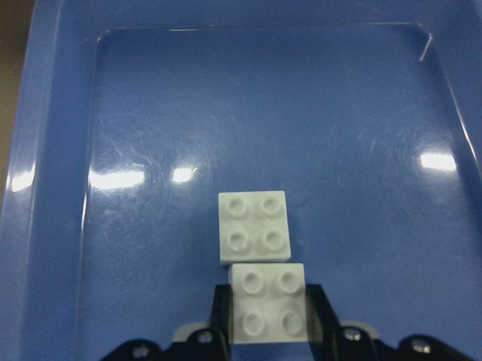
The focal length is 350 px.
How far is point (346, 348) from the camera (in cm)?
10.6
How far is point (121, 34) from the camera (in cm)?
21.8
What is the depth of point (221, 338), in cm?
11.6
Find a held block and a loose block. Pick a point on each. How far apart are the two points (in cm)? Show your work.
Held block: at (269, 302), depth ≈ 14.7 cm
Loose block: at (254, 235), depth ≈ 15.8 cm
Gap in the image plane ≈ 2.7 cm
Depth gap = 15.8 - 14.7 = 1.1 cm
Total distance = √(gap in the image plane² + depth gap²) = √(2.7² + 1.1²) = 2.9 cm
